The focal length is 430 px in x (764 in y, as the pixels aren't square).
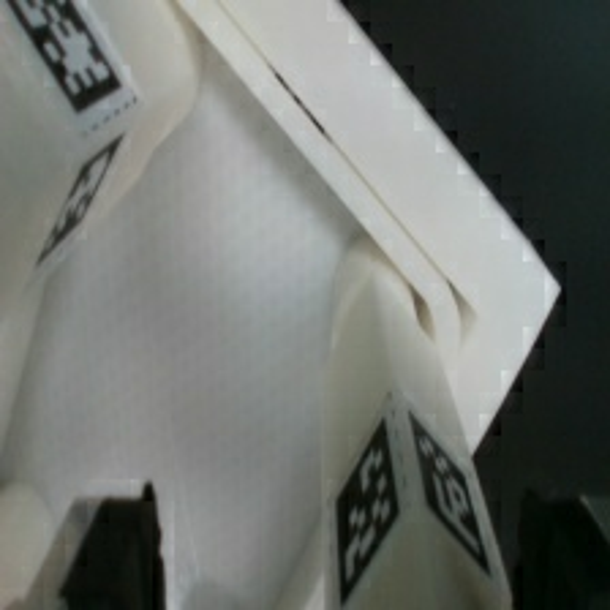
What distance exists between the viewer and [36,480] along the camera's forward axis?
0.219 meters

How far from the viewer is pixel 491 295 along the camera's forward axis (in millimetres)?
152

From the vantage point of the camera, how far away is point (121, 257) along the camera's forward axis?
187 millimetres

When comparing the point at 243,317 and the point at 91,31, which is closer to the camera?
the point at 91,31

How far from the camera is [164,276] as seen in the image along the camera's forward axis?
187 mm

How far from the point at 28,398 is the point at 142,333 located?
0.210 feet

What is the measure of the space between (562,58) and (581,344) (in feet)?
0.224

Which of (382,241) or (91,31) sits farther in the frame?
(382,241)

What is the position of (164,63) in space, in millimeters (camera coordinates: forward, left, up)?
(130, 44, 40)

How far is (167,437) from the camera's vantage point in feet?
0.675

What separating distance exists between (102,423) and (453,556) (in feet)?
0.574

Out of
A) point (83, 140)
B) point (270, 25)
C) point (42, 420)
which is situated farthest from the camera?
point (42, 420)

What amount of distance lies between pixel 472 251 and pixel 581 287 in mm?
62

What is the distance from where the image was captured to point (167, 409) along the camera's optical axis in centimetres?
20.3

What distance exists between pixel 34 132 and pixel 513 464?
0.195 m

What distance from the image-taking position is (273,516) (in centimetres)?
21.2

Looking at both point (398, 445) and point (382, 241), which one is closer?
point (398, 445)

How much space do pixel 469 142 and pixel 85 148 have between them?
0.135 metres

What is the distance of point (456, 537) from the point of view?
93 millimetres

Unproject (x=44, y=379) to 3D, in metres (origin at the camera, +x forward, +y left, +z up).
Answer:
(0.204, 0.125, -0.021)

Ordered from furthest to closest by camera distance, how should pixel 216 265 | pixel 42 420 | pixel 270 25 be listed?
1. pixel 42 420
2. pixel 216 265
3. pixel 270 25

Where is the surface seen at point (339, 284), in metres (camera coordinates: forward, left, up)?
(0.174, -0.012, 0.004)

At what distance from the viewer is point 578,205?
170 millimetres
